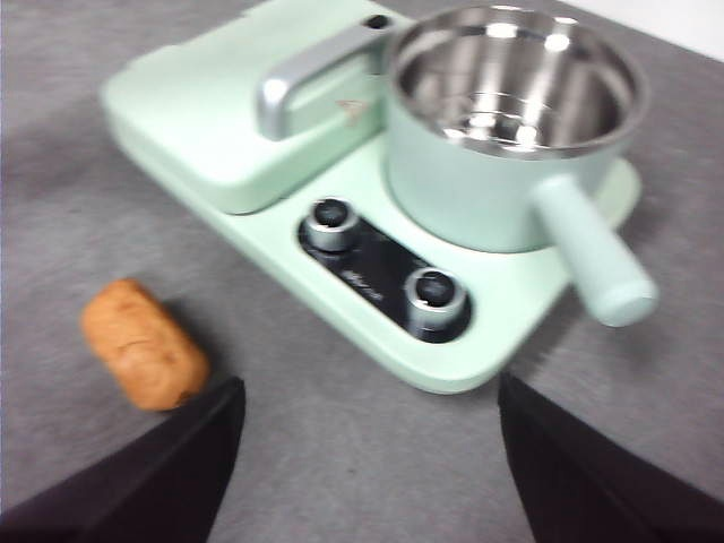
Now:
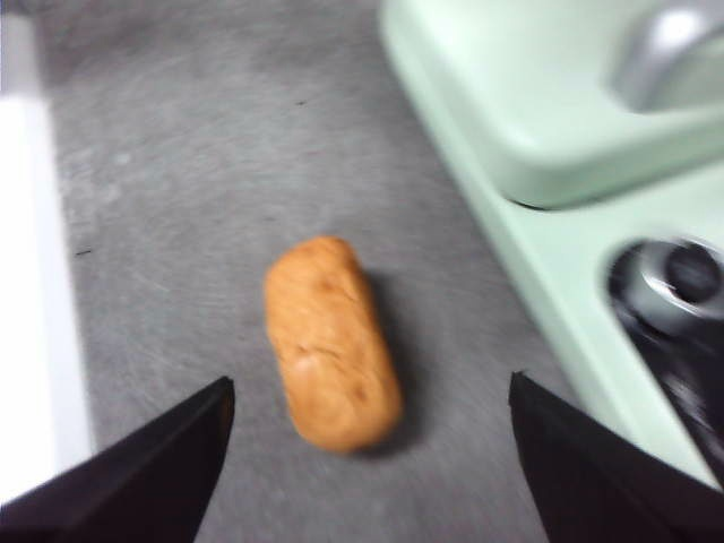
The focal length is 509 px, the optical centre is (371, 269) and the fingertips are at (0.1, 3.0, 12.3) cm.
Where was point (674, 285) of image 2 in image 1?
[323, 222]
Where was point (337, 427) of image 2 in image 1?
[162, 385]
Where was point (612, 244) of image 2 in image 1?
[297, 218]
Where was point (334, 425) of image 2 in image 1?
[159, 385]
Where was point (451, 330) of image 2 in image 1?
[235, 314]
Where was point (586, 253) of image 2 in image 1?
[284, 228]
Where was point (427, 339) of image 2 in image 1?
[219, 326]
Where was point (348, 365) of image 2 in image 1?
[155, 345]
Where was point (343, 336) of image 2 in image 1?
[145, 329]
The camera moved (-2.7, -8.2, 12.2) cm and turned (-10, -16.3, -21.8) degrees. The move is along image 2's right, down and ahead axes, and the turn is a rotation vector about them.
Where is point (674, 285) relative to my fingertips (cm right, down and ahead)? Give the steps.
Match in image 1: (323, 222)
Lens distortion: small
Corrected for the turn = (323, 222) rotated by (10, 16.3, 21.8) degrees = (507, 143)
Parallax in x = 507 - 674 = -167 px
Pixels from centre = 507 - 371 = 136 px
Depth = (focal length · move right - pixels from centre · move ahead) / parallax = (509 · (-2.7) - 136 · 12.2) / (-167) = (-1374.3 - 1659.2) / (-167) = -3033.5 / (-167) = 18.2 cm
Right of the camera = (x - centre x) · depth / focal length = (674 - 371) · 18.2 / 509 = 10.8 cm
Down from the camera = (y - centre y) · depth / focal length = (285 - 269) · 18.2 / 509 = 0.6 cm
Offset = (right, down, depth) - fingertips = (10.8, 0.6, 18.2) - (0.1, 3.0, 12.3) = (10.7, -2.4, 5.9) cm
Between the fingers? no
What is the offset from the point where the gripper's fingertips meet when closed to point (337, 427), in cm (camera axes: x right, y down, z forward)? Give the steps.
Match in image 1: (162, 385)
Lens distortion: small
Corrected for the turn = (162, 385) rotated by (10, 16.3, 21.8) degrees = (307, 239)
Parallax in y = 239 - 427 = -188 px
Pixels from centre = 239 - 269 = -30 px
Depth = (focal length · move down - pixels from centre · move ahead) / parallax = (509 · (-8.2) - (-30) · 12.2) / (-188) = (-4173.8 - (-366)) / (-188) = -3807.8 / (-188) = 20.3 cm
Right of the camera = (x - centre x) · depth / focal length = (337 - 371) · 20.3 / 509 = -1.4 cm
Down from the camera = (y - centre y) · depth / focal length = (427 - 269) · 20.3 / 509 = 6.3 cm
Offset = (right, down, depth) - fingertips = (-1.4, 6.3, 20.3) - (0.1, 3.0, 12.3) = (-1.5, 3.3, 8.0) cm
Between the fingers? no
